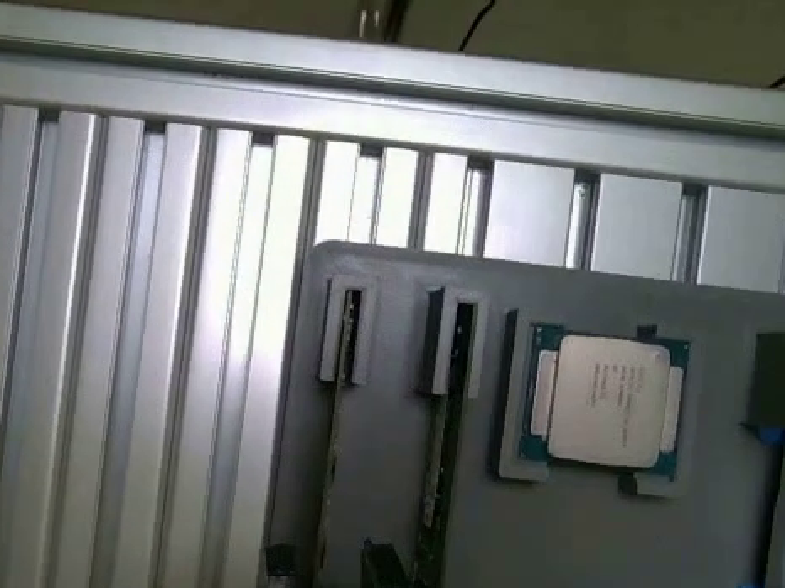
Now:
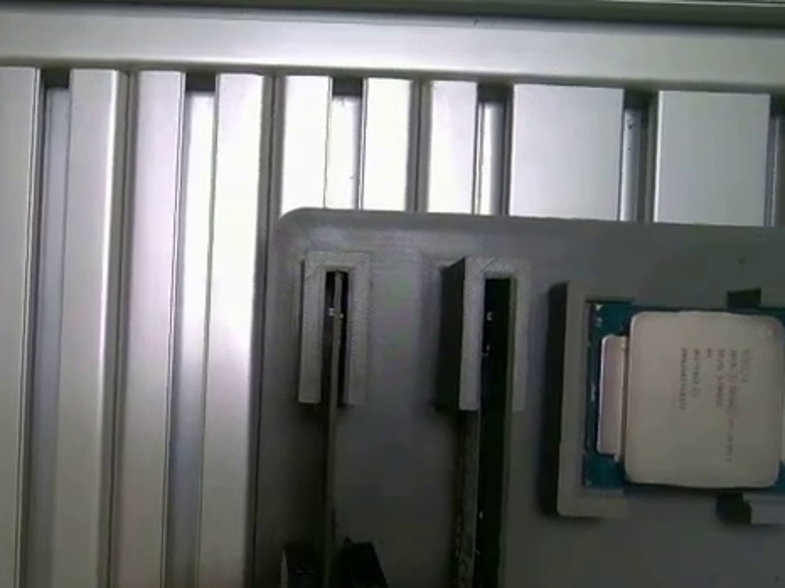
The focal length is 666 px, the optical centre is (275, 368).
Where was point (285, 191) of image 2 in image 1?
[319, 224]
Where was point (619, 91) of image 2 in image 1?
[571, 171]
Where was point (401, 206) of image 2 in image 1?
[404, 242]
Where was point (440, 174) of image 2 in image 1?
[435, 220]
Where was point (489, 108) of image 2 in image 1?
[475, 174]
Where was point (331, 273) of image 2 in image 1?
[349, 291]
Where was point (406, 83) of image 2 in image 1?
[415, 153]
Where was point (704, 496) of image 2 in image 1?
[608, 471]
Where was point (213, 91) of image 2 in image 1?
[270, 148]
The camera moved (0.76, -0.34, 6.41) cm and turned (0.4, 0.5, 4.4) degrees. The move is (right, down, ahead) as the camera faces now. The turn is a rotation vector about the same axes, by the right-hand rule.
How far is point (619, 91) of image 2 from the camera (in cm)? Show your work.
Same point in image 1: (571, 171)
Lens distortion: small
Without the rotation = (571, 171) rotated by (-0.4, -0.5, -4.4) degrees = (548, 155)
Shift in x = 548 - 619 = -71 px
Pixels from centre = 548 - 275 = 273 px
Depth = (focal length · move right - pixels from centre · move ahead) / shift = (666 · 0.76 - 273 · 6.41) / (-71) = (506.16 - 1749.93) / (-71) = -1243.77 / (-71) = 17.5 cm
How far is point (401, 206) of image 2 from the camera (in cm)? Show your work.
Same point in image 1: (404, 242)
Lens distortion: small
Without the rotation = (404, 242) rotated by (-0.4, -0.5, -4.4) degrees = (388, 238)
Shift in y = 238 - 206 = 32 px
Pixels from centre = 238 - 368 = -130 px
Depth = (focal length · move down - pixels from centre · move ahead) / shift = (666 · (-0.34) - (-130) · 6.41) / 32 = (-226.44 - (-833.3)) / 32 = 606.86 / 32 = 19.0 cm
